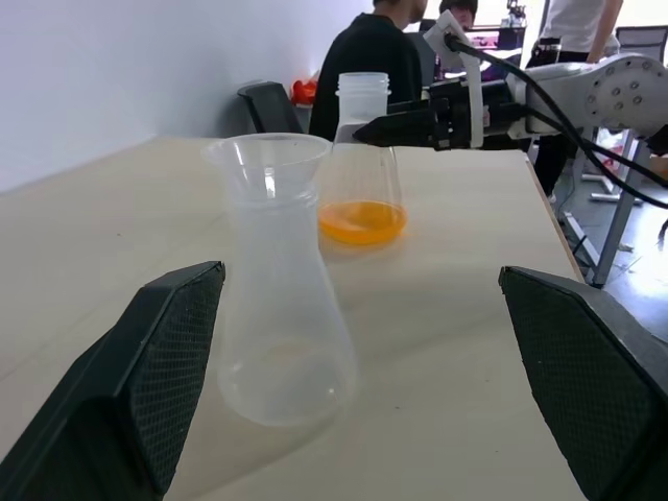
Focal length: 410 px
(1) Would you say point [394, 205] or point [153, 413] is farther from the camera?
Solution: point [394, 205]
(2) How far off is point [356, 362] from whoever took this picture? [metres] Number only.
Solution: 0.26
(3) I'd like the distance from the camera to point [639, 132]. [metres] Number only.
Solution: 0.31
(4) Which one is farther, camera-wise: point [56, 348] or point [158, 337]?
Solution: point [56, 348]
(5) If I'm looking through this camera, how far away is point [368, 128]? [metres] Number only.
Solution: 0.35
